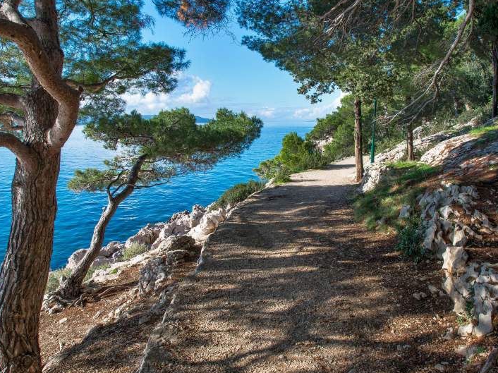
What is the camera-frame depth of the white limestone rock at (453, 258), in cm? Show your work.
Opposite edges: (452, 246), (452, 274)
Actual size across the line of sight ≈ 30.5 cm
Apparent size = 274 - 246 = 28 px
Focal length ≈ 310 px
Depth = focal length × actual size / apparent size = 310 × 30.5 / 28 = 337.7 cm
